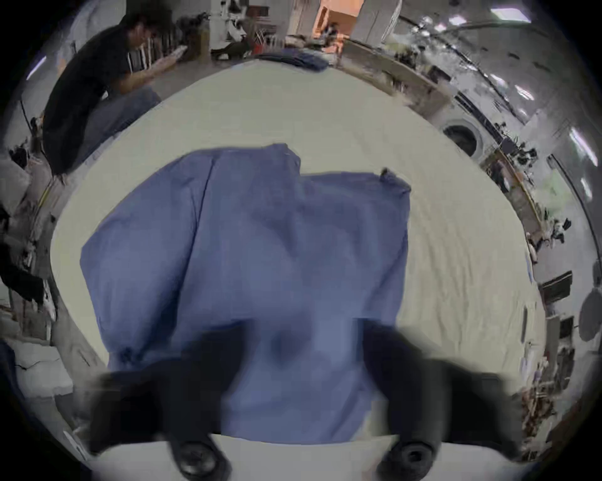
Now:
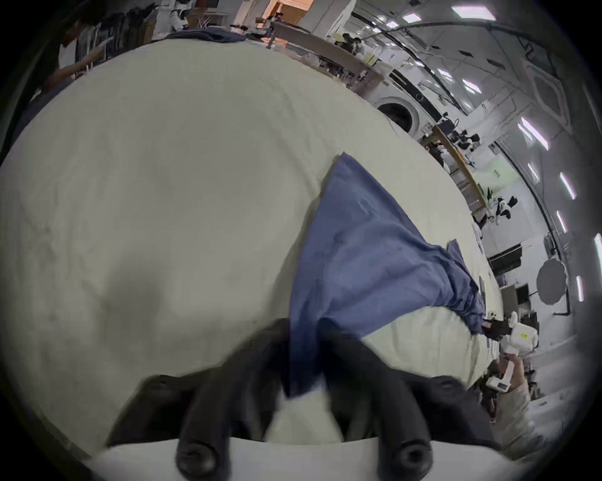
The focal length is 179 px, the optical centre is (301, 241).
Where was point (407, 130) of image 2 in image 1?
[471, 153]
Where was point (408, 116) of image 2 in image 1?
[472, 138]
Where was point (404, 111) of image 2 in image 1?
[469, 133]
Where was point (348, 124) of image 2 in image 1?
[440, 177]
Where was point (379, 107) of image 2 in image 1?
[445, 129]
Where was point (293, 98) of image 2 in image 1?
[403, 156]
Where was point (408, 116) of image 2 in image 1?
[473, 138]
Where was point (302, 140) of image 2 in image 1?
[421, 209]
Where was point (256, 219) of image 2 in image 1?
[408, 278]
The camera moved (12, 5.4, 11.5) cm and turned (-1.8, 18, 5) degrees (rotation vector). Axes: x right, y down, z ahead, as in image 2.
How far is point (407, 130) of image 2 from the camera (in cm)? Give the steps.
Same point in image 1: (471, 153)
Lens distortion: too large to triangulate
Depth by eye ≈ 115.6 cm
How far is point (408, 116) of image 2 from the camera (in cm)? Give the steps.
Same point in image 1: (473, 138)
Lens distortion: too large to triangulate
Depth by eye ≈ 104.7 cm
